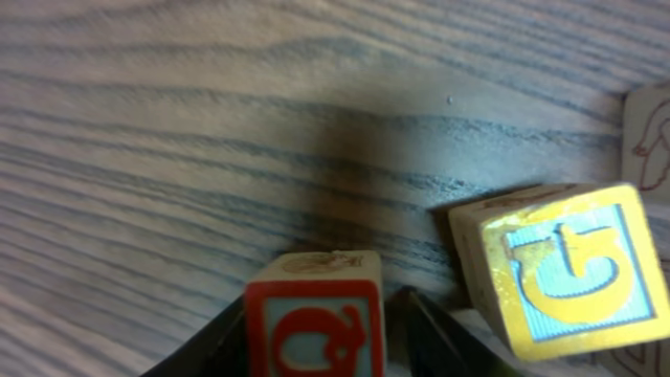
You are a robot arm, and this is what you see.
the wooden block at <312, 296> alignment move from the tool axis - left 0.004 metres, then up 0.021 metres
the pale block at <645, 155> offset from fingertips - right 0.076 metres, then up 0.044 metres, then forward 0.006 metres
